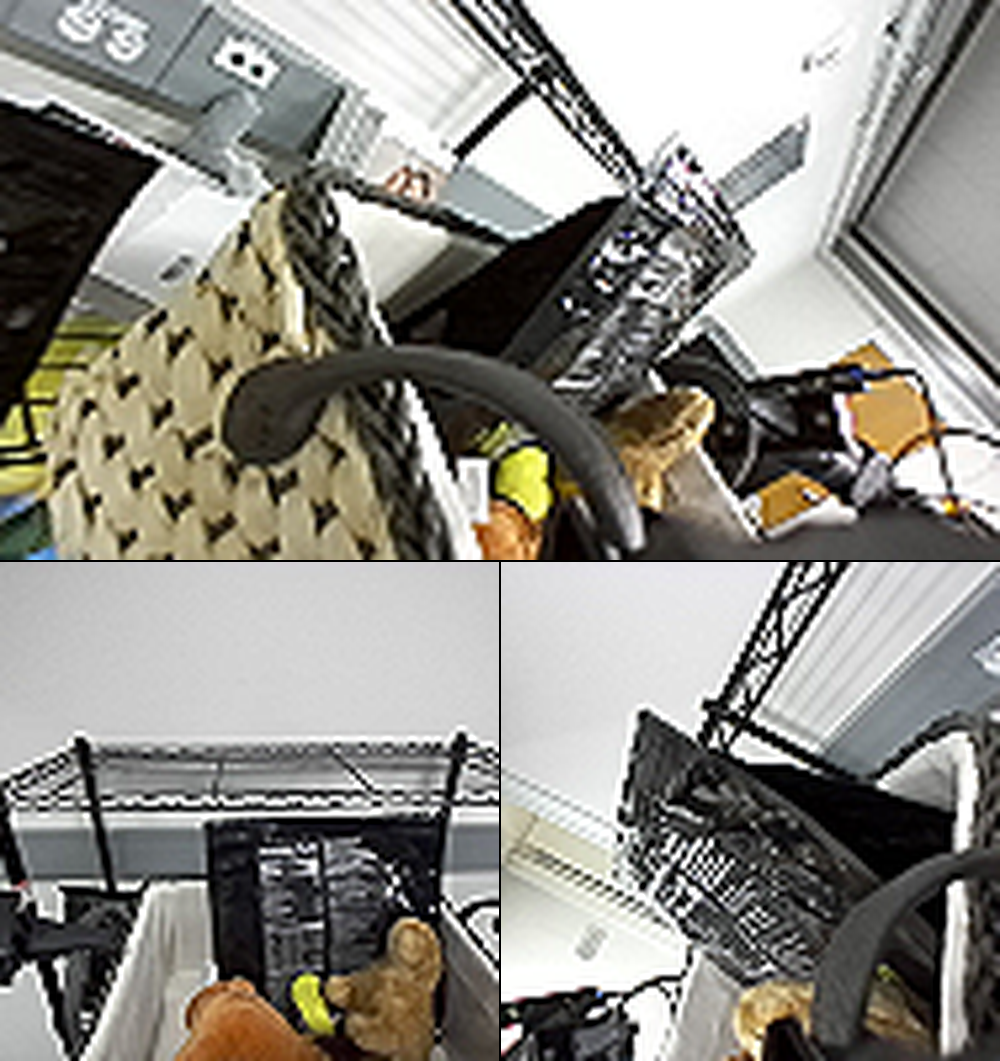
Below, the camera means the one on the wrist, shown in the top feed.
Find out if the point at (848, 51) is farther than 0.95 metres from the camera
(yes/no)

yes

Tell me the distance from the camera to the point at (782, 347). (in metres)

3.80 metres

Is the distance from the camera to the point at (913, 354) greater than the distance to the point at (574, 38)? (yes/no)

yes

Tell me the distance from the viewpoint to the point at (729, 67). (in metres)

1.20 metres

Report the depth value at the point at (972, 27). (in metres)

1.80 metres

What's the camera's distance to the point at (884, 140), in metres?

2.18 metres

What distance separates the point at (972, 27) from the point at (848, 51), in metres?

0.84 metres

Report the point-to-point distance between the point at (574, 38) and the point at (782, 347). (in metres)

3.59 metres

